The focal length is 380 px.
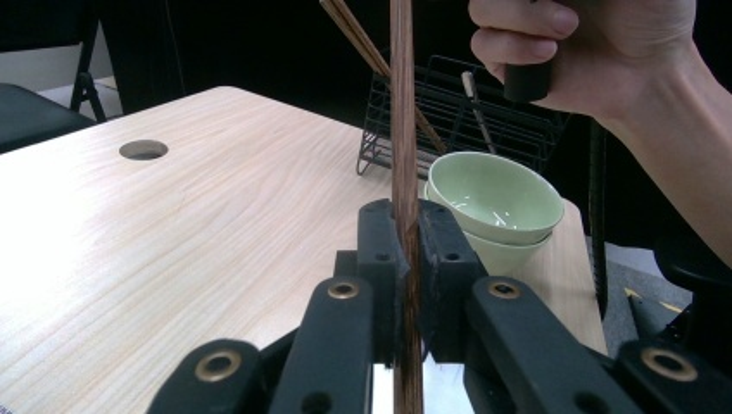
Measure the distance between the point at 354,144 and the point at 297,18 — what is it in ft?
2.70

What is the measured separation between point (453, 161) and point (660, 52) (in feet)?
0.66

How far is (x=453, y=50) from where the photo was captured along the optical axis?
102.0cm

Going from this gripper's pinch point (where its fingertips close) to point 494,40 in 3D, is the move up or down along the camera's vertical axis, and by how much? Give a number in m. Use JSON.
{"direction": "up", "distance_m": 0.093}

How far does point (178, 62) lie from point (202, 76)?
9.7 centimetres

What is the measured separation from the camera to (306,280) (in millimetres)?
317

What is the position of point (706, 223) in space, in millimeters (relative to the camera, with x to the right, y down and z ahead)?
(225, 11, 246)

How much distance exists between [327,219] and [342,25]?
0.19 m

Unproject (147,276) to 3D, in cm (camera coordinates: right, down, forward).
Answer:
(-17.0, 5.4, 28.9)

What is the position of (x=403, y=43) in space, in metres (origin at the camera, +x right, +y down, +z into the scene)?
(0.012, -0.052, 0.120)

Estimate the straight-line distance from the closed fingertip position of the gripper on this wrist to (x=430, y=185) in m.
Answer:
0.22

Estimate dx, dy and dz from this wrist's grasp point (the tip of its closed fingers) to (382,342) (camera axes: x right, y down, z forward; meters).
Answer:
(-0.006, 0.021, -0.035)

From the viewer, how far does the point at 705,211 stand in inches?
9.37

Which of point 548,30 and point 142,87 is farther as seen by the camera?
point 142,87

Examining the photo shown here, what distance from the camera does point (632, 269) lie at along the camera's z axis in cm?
162.8

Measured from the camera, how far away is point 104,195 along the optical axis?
0.36 meters

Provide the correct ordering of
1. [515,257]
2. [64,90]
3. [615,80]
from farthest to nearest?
1. [64,90]
2. [515,257]
3. [615,80]

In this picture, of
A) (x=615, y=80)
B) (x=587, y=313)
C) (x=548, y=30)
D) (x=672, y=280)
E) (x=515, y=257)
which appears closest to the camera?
(x=548, y=30)

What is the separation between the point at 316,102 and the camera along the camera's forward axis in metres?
1.29

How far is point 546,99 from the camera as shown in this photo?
0.22 m

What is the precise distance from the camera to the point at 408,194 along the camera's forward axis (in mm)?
106

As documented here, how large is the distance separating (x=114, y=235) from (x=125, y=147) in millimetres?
160

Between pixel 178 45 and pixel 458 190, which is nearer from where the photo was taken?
pixel 458 190

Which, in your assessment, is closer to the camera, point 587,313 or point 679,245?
point 587,313

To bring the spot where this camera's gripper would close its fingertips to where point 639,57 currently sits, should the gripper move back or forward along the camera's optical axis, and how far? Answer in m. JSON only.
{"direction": "forward", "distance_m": 0.076}

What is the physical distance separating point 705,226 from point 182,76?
161.7 cm

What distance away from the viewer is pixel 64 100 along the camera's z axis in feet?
4.52
